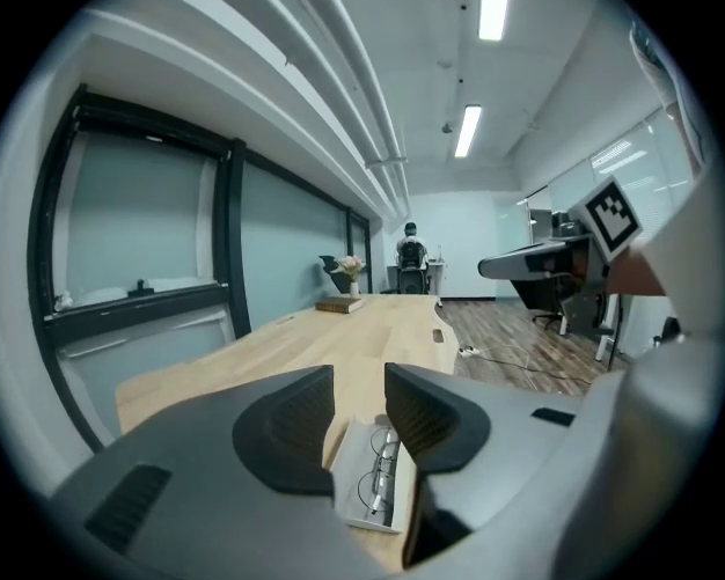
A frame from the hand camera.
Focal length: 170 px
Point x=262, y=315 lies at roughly 1.05 metres from the camera.
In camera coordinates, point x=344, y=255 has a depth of 2.25 metres.
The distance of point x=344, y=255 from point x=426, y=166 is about 3.06 metres.
